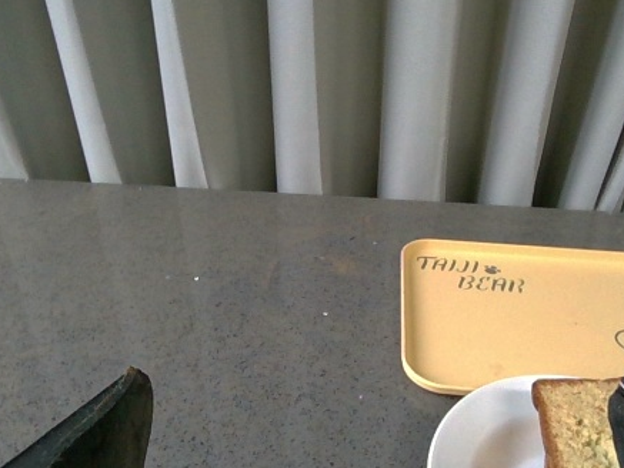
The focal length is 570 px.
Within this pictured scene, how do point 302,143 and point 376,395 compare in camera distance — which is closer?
point 376,395

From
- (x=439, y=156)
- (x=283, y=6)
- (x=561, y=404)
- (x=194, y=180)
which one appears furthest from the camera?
(x=194, y=180)

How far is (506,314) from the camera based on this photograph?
511 mm

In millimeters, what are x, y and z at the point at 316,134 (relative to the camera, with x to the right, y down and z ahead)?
(6, -116, 683)

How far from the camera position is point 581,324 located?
498 millimetres

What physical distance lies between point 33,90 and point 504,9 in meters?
0.578

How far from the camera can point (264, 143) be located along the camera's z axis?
744mm

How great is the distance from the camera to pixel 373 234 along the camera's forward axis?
649 millimetres

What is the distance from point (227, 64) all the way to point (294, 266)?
25.5cm

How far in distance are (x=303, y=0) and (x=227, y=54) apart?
11.4 cm

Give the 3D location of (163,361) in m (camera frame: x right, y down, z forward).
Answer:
(-0.120, 0.104, 0.459)

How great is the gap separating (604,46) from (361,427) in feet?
1.600

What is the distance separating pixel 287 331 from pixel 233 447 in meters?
0.132

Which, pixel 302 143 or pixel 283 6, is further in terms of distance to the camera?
pixel 302 143

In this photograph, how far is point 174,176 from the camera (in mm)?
783

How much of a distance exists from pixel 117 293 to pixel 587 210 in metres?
0.559

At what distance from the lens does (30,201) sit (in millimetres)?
732

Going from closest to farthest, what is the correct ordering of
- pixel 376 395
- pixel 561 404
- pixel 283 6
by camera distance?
pixel 561 404 < pixel 376 395 < pixel 283 6

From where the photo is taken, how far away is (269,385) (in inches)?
17.08

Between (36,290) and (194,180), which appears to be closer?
(36,290)

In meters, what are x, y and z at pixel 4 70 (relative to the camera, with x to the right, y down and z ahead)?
(-0.375, -0.199, 0.714)

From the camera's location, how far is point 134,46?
69.4 cm

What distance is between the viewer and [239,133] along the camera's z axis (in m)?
0.723
